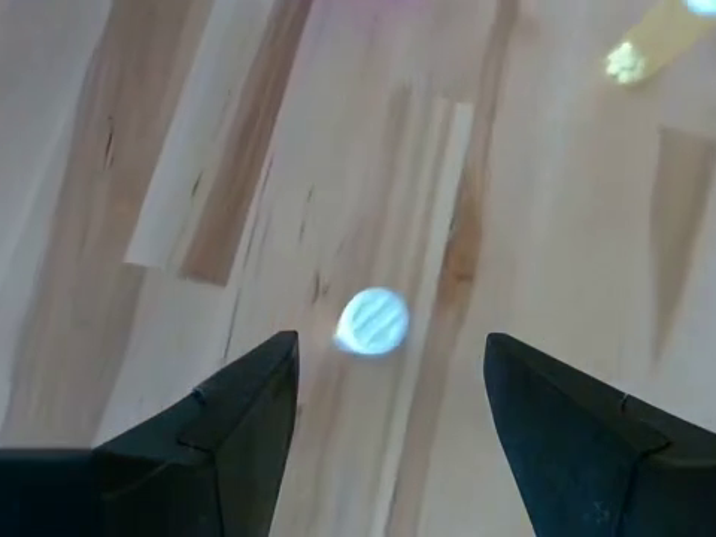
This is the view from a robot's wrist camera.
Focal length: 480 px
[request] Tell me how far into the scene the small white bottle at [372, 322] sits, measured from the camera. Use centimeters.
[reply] 13.4 centimeters
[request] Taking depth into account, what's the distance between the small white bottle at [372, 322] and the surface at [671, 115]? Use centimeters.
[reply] 21.0 centimeters
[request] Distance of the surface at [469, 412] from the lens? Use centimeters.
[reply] 20.8 centimeters
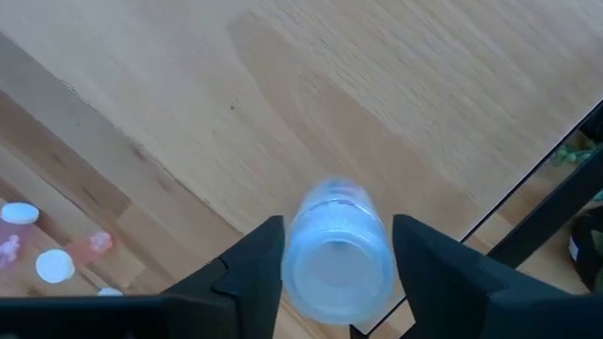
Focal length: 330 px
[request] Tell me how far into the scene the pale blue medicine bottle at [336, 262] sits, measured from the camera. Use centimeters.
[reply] 8.7 centimeters
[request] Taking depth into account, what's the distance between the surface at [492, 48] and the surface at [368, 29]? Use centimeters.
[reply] 5.3 centimeters
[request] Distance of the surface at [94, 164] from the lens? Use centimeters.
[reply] 31.6 centimeters
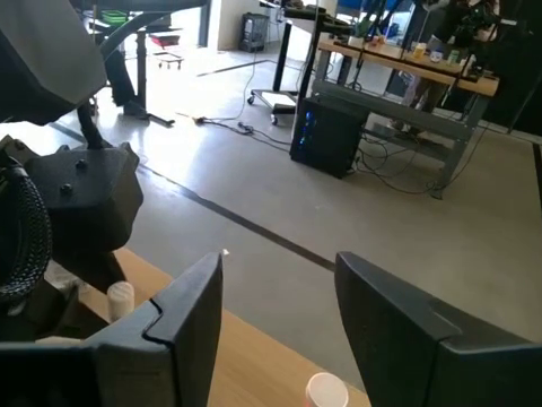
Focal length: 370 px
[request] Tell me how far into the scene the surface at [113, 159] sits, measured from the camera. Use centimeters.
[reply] 19.7 centimeters
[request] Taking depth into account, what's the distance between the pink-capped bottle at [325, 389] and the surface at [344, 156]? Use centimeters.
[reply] 260.1 centimeters
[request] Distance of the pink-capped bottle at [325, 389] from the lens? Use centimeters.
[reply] 23.8 centimeters
